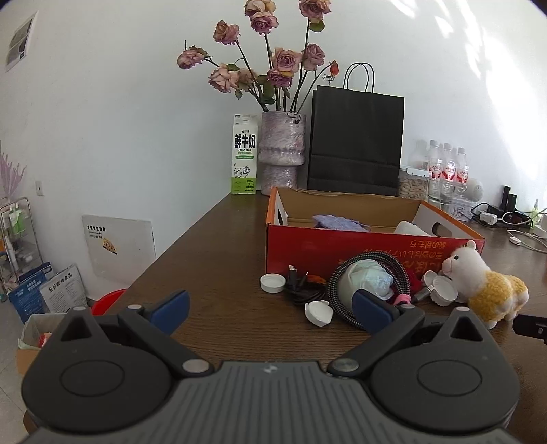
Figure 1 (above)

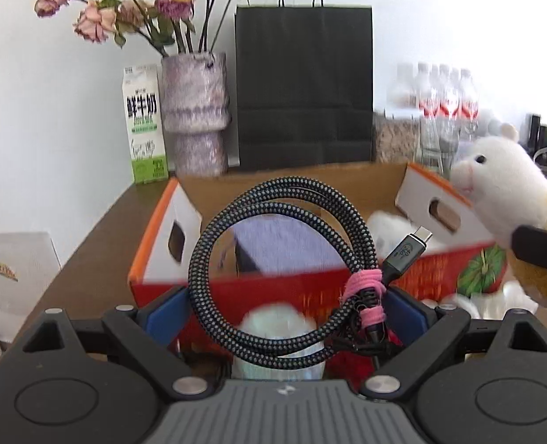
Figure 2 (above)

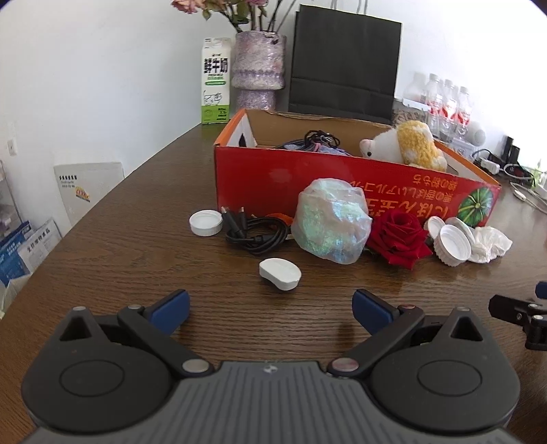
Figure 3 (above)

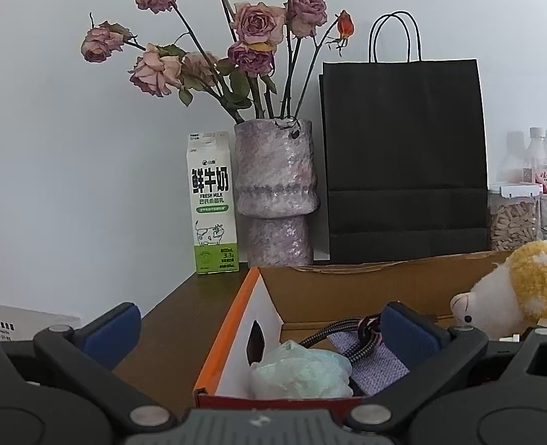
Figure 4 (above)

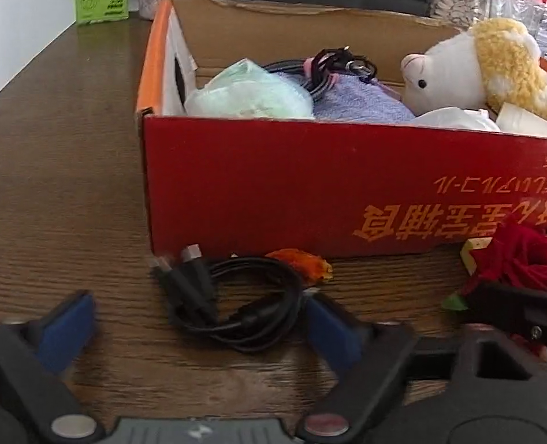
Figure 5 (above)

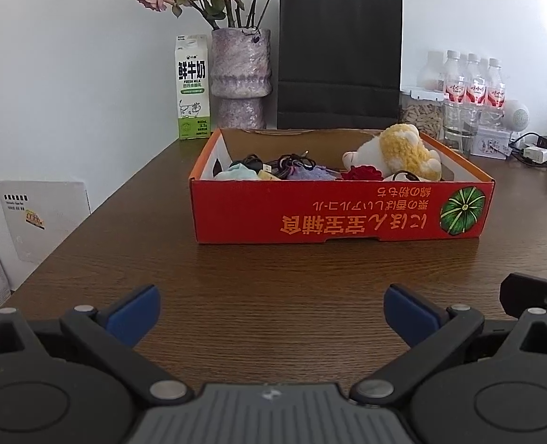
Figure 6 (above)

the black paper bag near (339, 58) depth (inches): 26
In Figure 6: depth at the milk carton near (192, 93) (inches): 28
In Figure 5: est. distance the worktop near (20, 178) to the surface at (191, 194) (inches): 5
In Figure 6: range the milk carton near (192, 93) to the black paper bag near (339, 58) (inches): 13
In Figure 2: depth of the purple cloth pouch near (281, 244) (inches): 13
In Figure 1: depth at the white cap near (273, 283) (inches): 12
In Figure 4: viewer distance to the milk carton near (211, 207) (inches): 24
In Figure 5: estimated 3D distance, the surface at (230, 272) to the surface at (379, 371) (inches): 4
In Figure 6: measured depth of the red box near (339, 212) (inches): 13
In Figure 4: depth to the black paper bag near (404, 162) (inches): 21
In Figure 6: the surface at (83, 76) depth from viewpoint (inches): 31
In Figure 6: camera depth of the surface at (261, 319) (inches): 11
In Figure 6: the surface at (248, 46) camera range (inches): 25
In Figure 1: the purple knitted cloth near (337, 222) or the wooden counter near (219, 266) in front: wooden counter
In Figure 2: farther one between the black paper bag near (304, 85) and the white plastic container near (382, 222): black paper bag
